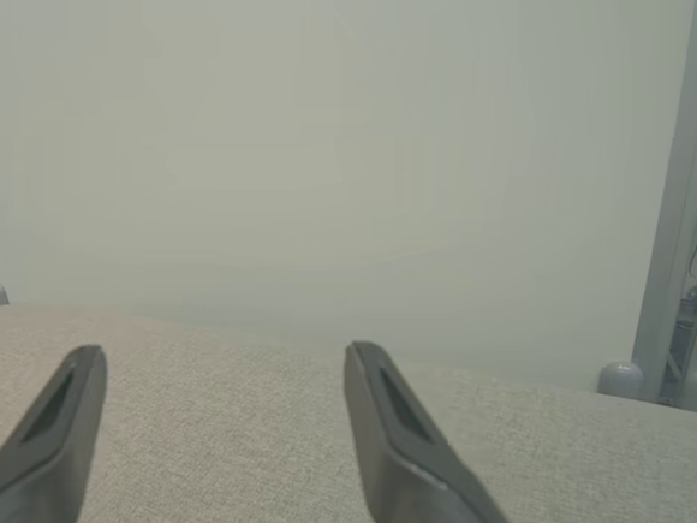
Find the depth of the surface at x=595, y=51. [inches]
23.2 in
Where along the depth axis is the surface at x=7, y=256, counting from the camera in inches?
35.9 in
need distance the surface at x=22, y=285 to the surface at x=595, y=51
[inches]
34.1 in
